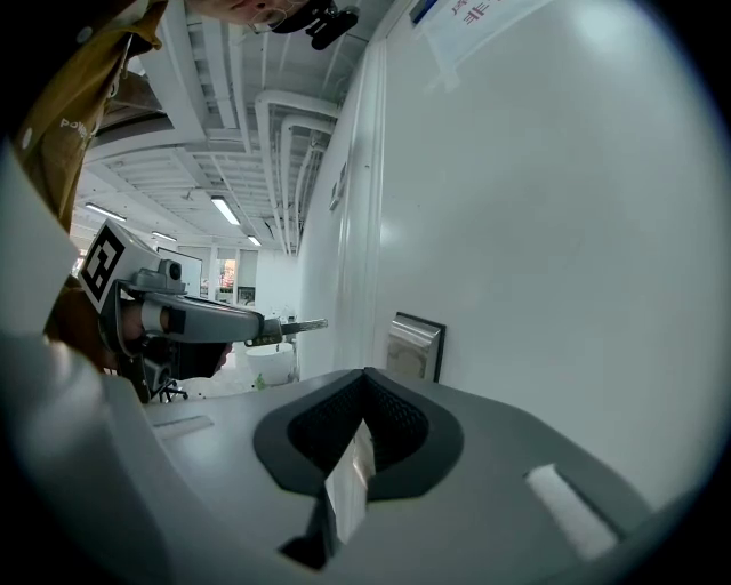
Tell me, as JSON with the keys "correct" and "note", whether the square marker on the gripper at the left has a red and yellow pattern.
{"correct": false, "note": "The square marker on the gripper at the left has a black and white pattern."}
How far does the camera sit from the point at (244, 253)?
3.729 m
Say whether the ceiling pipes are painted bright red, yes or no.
No, they're white.
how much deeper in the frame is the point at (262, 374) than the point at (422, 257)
1.645 m
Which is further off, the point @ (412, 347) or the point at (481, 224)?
The point @ (412, 347)
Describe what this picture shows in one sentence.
A fisheye view from a grey gripper beside a large white surface shows a person in a brown jacket holding another gripper with a black and white marker, in a bright room with exposed white ceiling pipes.
